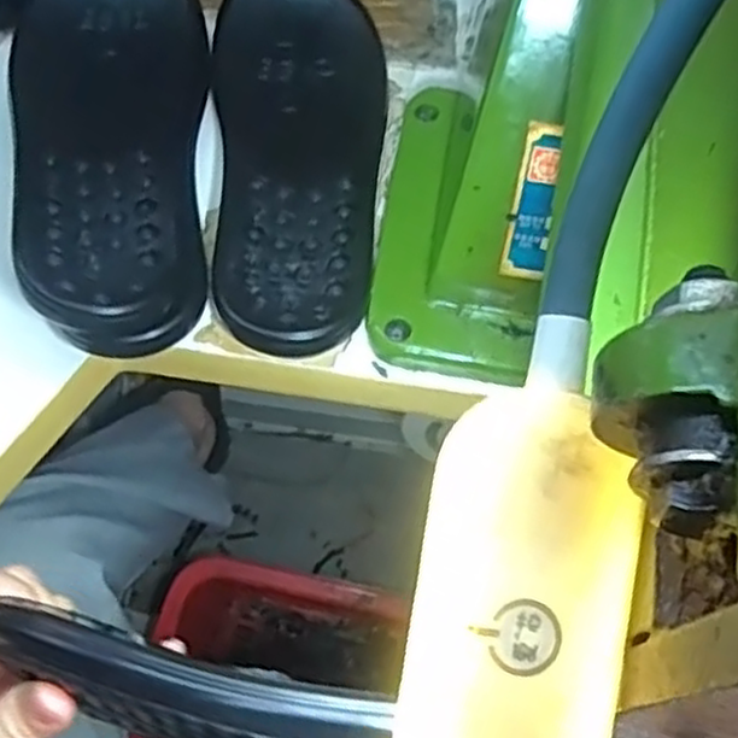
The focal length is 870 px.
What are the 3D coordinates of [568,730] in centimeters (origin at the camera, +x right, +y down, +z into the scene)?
(3.1, 5.6, 13.3)

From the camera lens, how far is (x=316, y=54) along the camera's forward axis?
1.822ft

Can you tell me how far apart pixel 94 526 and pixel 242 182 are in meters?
0.263

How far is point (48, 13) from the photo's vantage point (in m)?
0.519

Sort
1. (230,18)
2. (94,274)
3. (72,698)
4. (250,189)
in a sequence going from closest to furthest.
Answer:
(72,698) → (94,274) → (250,189) → (230,18)

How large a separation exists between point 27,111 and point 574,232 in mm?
415

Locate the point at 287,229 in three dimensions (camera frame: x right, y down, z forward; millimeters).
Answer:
(-45, -76, 484)

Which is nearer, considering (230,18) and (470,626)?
(470,626)

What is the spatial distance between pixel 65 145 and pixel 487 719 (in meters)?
0.417

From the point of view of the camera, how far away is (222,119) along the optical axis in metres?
0.522

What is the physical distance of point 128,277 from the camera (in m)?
0.435

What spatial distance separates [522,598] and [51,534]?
0.484 metres

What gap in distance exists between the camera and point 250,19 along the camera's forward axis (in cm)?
55.6

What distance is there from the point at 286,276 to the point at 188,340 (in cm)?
6.2

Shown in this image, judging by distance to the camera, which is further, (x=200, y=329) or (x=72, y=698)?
(x=200, y=329)

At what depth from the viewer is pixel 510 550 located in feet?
0.441

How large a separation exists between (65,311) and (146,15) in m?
0.221

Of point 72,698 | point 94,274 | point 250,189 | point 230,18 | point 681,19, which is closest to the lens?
point 681,19

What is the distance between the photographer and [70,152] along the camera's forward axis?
0.467 metres

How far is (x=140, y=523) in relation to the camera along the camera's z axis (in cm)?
63.1

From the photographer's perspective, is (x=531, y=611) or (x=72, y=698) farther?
(x=72, y=698)

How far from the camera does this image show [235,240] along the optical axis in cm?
47.1

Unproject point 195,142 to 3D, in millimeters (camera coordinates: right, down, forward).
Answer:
(-99, -129, 507)
